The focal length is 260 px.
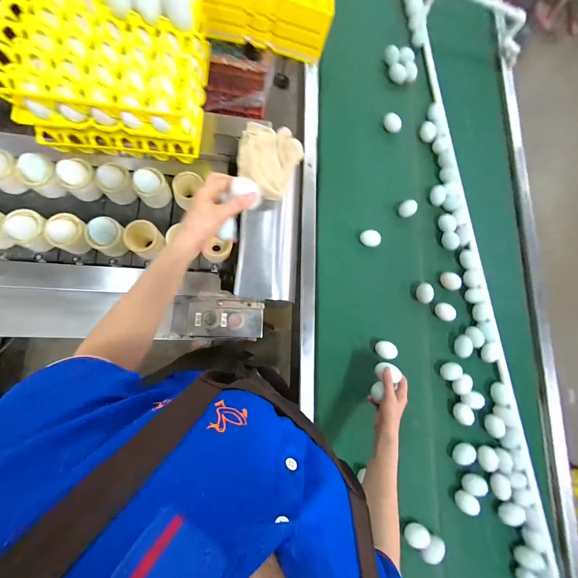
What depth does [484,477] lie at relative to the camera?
2.229 ft

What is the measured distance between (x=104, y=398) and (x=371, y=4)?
154.7cm

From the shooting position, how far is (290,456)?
0.239 meters

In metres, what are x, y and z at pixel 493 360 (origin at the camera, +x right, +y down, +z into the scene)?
(0.581, 0.202, 0.742)

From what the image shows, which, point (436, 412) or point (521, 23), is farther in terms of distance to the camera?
point (521, 23)

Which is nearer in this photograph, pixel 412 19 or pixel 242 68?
pixel 242 68

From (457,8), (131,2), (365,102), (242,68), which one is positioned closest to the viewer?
(131,2)

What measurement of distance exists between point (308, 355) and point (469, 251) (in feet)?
1.950

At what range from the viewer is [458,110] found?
1118mm

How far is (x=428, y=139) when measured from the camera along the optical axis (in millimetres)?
848

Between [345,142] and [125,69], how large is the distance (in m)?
0.615

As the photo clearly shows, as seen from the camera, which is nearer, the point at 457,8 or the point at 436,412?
the point at 436,412

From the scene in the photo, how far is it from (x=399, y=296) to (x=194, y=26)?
74.3 cm

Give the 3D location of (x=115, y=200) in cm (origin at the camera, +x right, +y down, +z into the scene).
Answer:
(-34.3, -17.4, 51.6)

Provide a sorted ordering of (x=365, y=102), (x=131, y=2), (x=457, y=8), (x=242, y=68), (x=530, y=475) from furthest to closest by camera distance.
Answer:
1. (x=457, y=8)
2. (x=365, y=102)
3. (x=530, y=475)
4. (x=242, y=68)
5. (x=131, y=2)

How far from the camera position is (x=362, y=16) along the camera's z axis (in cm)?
108.0

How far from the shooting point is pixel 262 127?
1.779 ft

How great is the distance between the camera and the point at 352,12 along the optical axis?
1.112 metres

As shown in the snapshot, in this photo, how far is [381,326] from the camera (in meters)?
0.772

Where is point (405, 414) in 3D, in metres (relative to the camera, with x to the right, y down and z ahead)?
(0.335, 0.362, 0.753)

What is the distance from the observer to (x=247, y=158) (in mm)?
470

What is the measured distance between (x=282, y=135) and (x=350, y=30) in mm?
1043

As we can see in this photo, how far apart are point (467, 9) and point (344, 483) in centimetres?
163.9
